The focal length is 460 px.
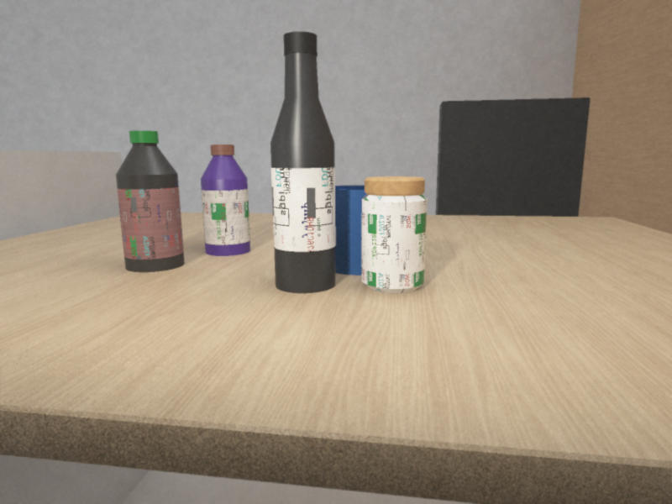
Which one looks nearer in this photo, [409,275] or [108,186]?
[409,275]

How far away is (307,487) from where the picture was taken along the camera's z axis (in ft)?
3.838

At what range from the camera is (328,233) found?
425 mm

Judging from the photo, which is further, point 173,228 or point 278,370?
point 173,228

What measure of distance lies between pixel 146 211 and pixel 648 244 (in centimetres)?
66.5

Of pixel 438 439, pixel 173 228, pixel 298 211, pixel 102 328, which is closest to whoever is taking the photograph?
pixel 438 439

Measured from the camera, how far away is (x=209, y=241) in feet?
1.943

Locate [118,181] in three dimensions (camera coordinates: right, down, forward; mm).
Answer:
(-237, -77, 497)

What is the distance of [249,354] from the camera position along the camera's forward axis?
0.964 ft

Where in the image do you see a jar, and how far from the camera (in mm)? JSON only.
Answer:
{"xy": [393, 233], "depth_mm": 407}

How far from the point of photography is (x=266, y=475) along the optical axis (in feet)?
0.716

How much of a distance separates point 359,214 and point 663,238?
0.516 meters

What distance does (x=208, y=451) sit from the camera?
8.68 inches

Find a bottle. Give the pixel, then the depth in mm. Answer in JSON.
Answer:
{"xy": [225, 204], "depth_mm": 577}

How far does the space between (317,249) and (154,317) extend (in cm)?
14.9

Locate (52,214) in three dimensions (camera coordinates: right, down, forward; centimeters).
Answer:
(-54.6, -7.2, 87.7)

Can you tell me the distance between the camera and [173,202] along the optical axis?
0.515 meters

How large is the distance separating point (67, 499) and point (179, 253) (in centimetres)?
74.6

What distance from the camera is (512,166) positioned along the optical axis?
1.681 meters
